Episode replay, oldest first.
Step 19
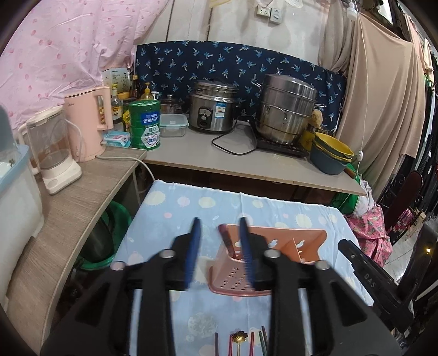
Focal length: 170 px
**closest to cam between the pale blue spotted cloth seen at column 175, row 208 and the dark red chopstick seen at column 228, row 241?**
dark red chopstick

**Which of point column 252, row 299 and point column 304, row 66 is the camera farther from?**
point column 304, row 66

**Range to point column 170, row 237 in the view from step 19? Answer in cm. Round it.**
35

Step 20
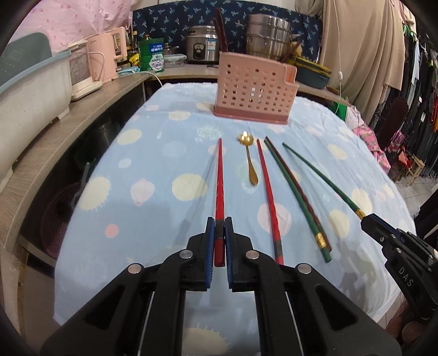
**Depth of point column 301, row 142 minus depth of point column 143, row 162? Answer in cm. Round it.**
8

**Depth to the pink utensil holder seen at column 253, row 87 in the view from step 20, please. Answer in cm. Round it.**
31

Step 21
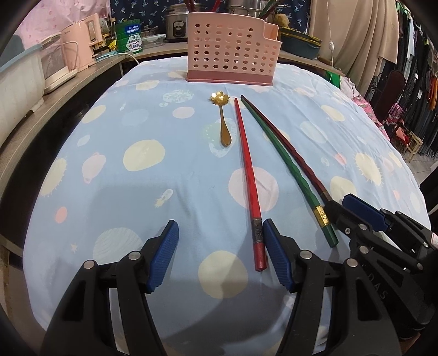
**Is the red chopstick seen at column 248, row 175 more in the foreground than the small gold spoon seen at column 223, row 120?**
Yes

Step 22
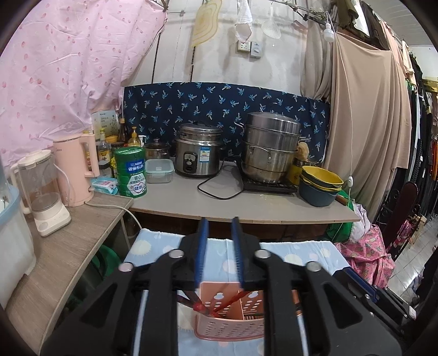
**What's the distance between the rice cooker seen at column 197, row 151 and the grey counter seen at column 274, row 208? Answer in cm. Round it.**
44

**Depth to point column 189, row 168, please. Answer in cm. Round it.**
82

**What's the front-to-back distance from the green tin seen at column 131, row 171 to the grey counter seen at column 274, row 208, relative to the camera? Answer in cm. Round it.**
10

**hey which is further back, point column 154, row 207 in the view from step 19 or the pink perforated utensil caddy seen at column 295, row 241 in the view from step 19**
point column 154, row 207 in the view from step 19

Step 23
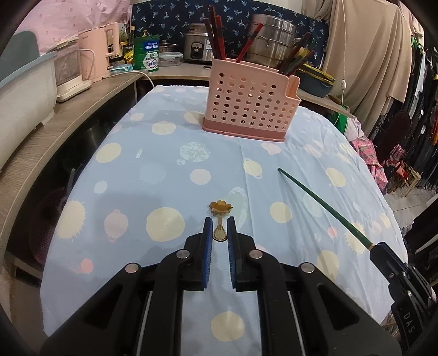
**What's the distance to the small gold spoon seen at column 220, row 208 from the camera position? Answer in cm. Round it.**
21

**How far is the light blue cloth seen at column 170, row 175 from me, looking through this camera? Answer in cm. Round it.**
24

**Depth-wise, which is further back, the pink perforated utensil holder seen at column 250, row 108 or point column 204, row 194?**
pink perforated utensil holder seen at column 250, row 108

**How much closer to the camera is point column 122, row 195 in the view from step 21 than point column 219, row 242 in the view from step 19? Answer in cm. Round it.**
23

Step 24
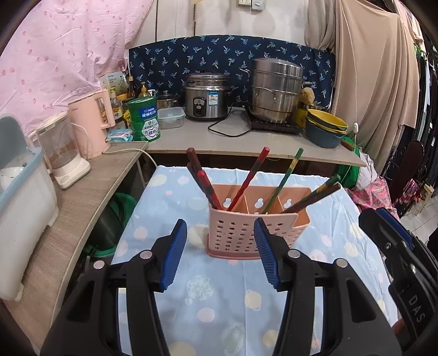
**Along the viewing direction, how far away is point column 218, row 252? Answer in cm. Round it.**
31

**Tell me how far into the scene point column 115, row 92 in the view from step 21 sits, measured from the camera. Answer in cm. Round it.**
26

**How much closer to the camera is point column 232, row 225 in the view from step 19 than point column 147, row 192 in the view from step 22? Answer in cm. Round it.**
44

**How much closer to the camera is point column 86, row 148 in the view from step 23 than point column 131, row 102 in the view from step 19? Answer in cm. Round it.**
9

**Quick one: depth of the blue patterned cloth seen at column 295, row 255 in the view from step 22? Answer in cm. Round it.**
45

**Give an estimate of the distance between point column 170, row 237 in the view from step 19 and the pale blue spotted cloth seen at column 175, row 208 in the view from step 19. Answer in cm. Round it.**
9

